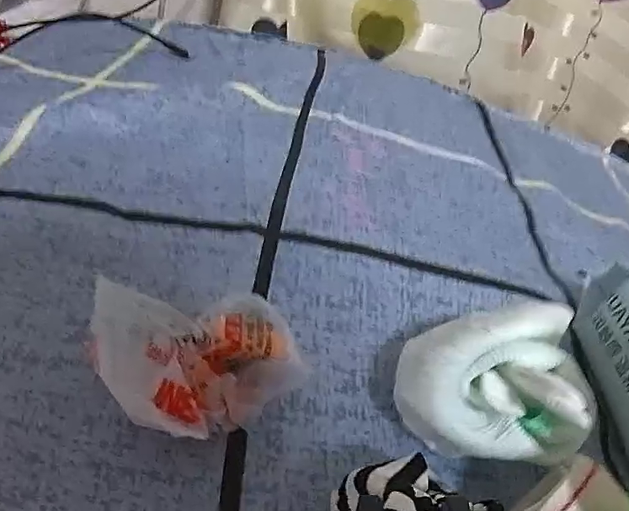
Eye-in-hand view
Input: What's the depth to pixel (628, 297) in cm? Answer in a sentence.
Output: From the lens, pixel (628, 297) is about 21.9 centimeters away.
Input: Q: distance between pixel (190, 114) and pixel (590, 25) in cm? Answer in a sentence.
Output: Between pixel (190, 114) and pixel (590, 25), the distance is 49.1 centimeters.
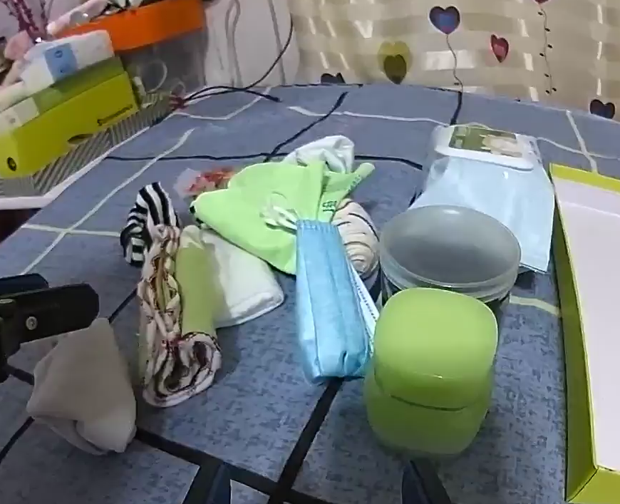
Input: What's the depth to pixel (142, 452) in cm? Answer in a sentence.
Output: From the lens, pixel (142, 452) is about 19.2 centimeters away.
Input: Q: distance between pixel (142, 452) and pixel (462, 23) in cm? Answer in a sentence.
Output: Between pixel (142, 452) and pixel (462, 23), the distance is 68.7 centimeters.
